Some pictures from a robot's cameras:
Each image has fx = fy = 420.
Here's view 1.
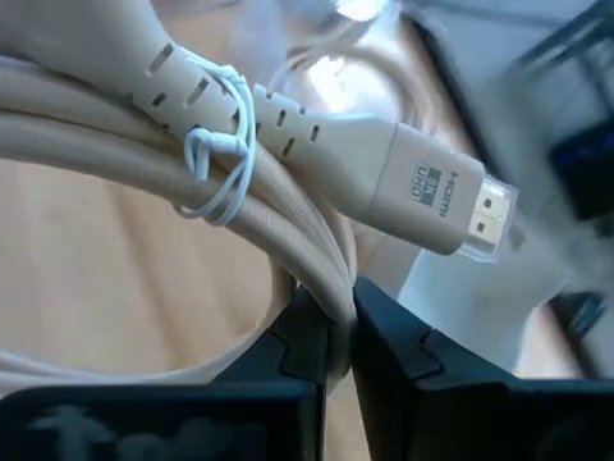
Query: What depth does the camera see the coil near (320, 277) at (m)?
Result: 0.08 m.
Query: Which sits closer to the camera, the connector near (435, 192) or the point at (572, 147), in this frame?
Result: The connector near (435, 192) is in front.
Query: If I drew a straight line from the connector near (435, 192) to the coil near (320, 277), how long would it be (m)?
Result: Roughly 0.03 m.
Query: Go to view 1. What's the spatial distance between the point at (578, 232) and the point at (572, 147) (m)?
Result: roughly 0.48 m
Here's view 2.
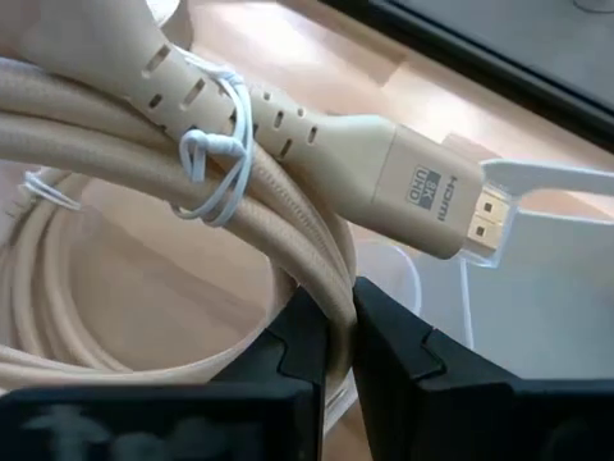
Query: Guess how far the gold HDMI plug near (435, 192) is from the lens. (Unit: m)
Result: 0.09 m or so.
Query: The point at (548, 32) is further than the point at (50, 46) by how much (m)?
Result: Just about 1.64 m.
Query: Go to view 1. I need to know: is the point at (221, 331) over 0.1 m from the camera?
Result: Yes
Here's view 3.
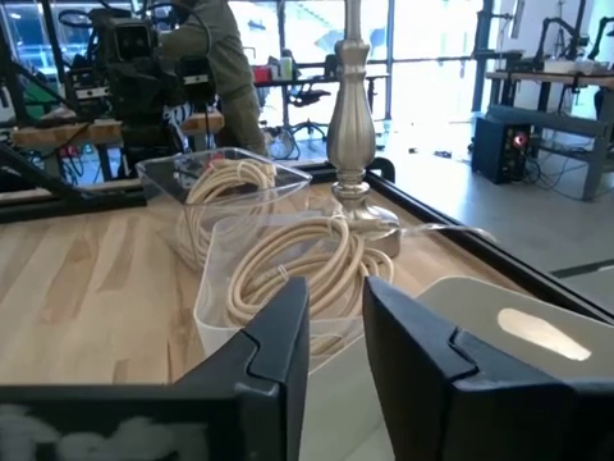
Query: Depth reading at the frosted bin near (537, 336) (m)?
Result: I'd say 0.28 m.
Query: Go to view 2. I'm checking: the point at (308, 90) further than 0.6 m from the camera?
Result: No
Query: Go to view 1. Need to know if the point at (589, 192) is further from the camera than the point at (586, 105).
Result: No
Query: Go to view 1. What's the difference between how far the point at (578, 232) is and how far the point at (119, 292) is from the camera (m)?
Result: Something like 2.07 m.
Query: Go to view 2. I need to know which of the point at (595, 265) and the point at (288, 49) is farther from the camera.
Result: The point at (288, 49) is farther.
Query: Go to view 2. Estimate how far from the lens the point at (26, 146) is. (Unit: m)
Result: Approximately 0.07 m.
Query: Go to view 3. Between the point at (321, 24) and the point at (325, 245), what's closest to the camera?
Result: The point at (325, 245) is in front.
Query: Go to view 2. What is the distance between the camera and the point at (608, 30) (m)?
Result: Roughly 1.75 m from the viewpoint.
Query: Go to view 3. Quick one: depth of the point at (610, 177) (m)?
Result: Estimated at 3.39 m.
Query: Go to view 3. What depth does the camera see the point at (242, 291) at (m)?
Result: Looks like 0.38 m.
